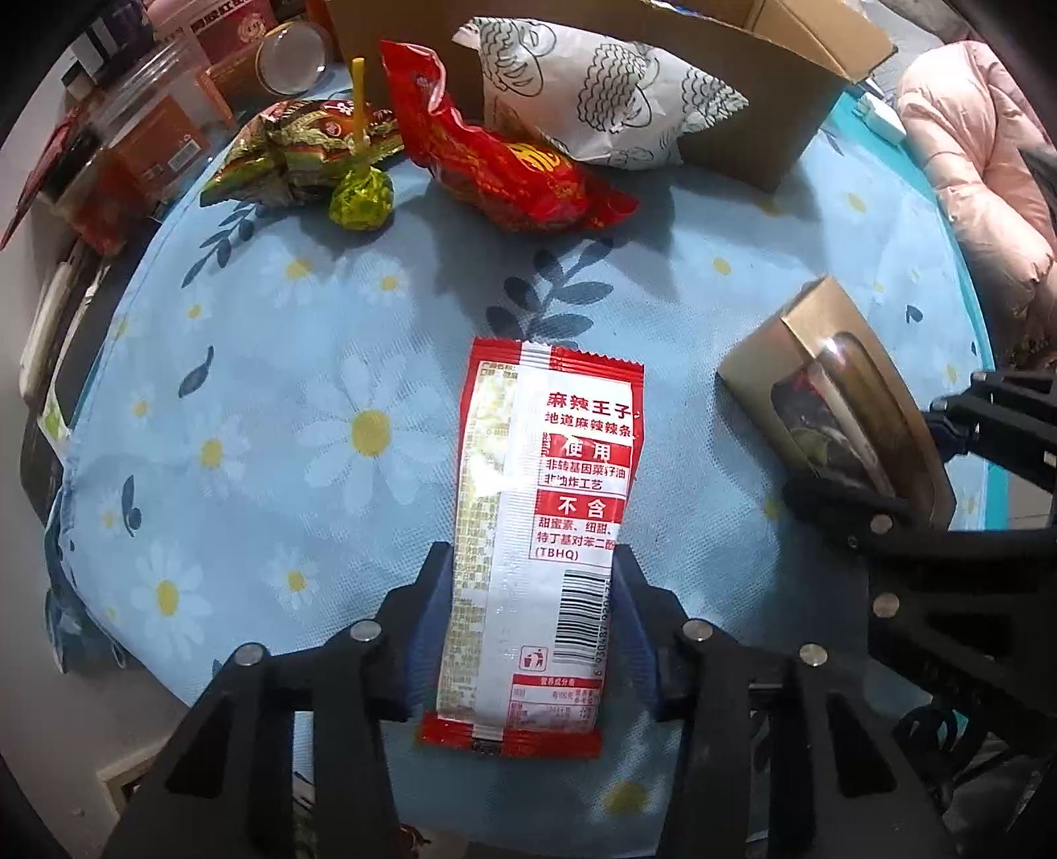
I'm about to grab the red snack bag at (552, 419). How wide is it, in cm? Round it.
5 cm
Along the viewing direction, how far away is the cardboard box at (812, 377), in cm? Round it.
9 cm
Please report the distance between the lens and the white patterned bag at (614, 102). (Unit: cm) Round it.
10 cm
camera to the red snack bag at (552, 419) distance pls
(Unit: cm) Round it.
12 cm
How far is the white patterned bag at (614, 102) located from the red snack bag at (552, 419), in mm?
113 mm
